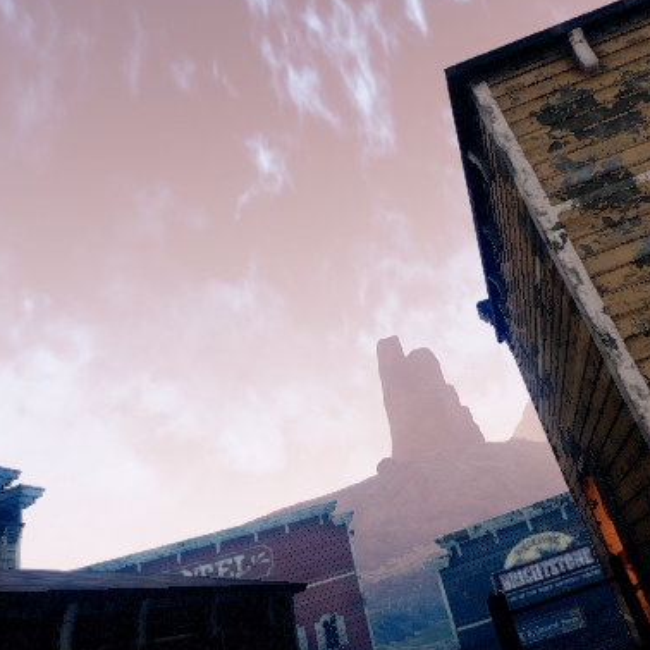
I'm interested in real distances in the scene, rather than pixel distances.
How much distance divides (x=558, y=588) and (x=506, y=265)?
20719mm

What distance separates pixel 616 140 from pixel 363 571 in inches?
3078

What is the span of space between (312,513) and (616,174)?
97.3 feet

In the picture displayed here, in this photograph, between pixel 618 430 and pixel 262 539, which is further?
pixel 262 539

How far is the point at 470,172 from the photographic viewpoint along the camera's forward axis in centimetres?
741

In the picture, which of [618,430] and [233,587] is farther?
[233,587]

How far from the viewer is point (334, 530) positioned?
3159cm

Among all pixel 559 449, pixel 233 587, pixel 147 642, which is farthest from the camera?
pixel 559 449

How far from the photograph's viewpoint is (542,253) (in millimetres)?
5552

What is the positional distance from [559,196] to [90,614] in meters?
6.39

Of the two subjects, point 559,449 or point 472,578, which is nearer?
point 559,449

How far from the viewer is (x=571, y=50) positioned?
5.75 metres

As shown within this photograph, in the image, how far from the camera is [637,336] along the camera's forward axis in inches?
172

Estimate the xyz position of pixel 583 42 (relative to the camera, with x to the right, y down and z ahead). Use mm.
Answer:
(2874, -3141, 5638)

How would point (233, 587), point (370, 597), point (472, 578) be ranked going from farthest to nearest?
point (370, 597), point (472, 578), point (233, 587)

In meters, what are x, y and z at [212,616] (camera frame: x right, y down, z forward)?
(-1.45, 3.93, 7.91)

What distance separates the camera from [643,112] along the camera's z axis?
5.18 m

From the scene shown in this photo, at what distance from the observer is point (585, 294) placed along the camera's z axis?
4.62 meters

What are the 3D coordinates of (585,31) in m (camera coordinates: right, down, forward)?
(2.97, -3.34, 5.78)

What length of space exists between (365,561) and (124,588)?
254ft

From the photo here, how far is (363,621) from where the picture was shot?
29317mm

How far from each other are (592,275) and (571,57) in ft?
9.27

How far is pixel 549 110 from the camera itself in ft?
18.4
